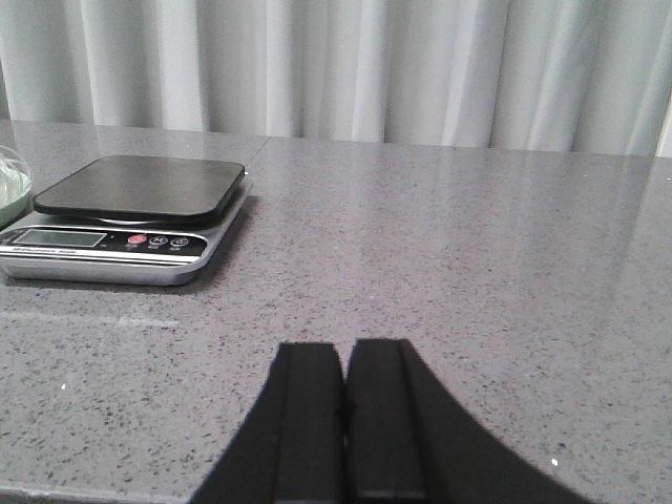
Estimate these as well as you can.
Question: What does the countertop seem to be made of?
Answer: Speckled stone, like granite

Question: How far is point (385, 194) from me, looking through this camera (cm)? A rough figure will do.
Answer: 55 cm

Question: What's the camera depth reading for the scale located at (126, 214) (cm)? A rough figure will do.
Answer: 37 cm

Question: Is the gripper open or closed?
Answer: It looks closed

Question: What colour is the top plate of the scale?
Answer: The top plate of the scale is black.

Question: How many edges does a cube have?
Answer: Twelve edges

